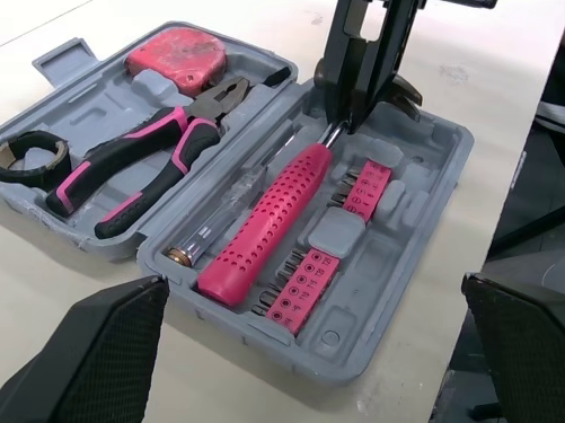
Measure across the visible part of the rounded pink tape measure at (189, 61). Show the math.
Physical span ~ 5.8 cm
Opposite edges: (144, 44), (221, 73)
Span in pixels = sqrt((221 - 144)**2 + (73 - 44)**2) = 82 px
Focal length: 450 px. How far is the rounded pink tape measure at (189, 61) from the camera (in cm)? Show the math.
Distance = focal length * physical span / span in pixels = 450 * 5.8 / 82 = 31.8 cm
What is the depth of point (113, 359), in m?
0.071
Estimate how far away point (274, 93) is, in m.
0.297
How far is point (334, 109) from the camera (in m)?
0.256
